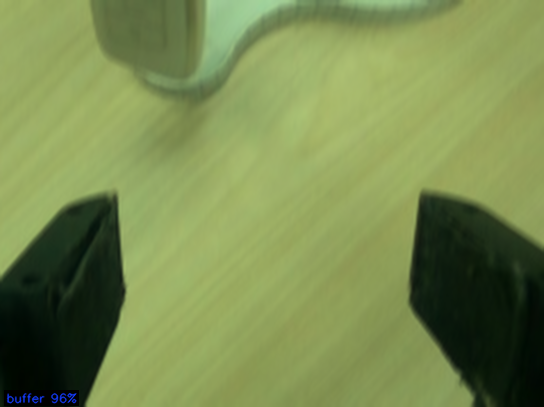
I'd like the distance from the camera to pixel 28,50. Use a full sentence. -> The camera is separated from pixel 28,50 by 0.260 m.
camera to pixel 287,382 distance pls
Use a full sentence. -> The distance between the camera and pixel 287,382 comes out to 0.242 m.
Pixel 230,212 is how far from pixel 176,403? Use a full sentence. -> Taking depth into account, pixel 176,403 and pixel 230,212 are 0.096 m apart.
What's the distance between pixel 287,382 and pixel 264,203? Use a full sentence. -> As the crow flies, pixel 287,382 to pixel 264,203 is 0.089 m.
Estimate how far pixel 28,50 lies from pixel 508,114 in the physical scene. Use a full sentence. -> A string stretched from pixel 508,114 to pixel 28,50 would measure 0.262 m.
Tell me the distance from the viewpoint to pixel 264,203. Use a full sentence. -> In this image, the depth of pixel 264,203 is roughly 0.255 m.
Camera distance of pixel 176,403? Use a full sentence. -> The distance between the lens and pixel 176,403 is 0.236 m.
